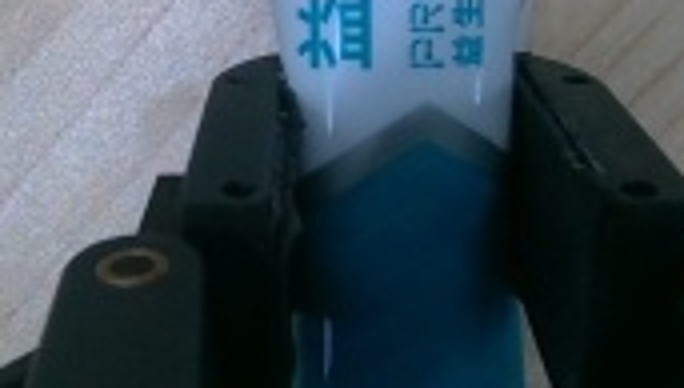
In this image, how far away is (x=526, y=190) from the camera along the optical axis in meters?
0.09

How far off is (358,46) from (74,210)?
0.06 m

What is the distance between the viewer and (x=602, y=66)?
4.43 inches

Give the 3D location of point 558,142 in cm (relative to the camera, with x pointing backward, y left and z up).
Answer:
(-7.9, -1.9, 0.5)

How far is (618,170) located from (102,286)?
0.141 ft

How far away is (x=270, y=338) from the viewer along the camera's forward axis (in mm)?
76

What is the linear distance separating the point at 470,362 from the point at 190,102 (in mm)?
53

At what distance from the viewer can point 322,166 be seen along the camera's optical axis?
0.09m

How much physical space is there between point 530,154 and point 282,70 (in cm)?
2.6

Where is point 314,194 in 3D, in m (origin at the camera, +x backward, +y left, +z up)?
(-0.085, 0.003, 0.000)

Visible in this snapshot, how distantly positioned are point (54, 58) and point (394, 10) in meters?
0.05

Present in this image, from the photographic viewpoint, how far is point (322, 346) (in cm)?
8.3

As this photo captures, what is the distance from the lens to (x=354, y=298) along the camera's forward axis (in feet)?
0.27

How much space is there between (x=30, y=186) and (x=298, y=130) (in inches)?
1.96

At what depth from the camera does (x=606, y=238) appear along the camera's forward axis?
0.07m

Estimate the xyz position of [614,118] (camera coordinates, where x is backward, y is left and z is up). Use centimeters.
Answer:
(-8.1, -2.5, 0.7)

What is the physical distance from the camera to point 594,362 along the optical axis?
0.251ft

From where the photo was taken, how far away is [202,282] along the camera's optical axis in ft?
0.23
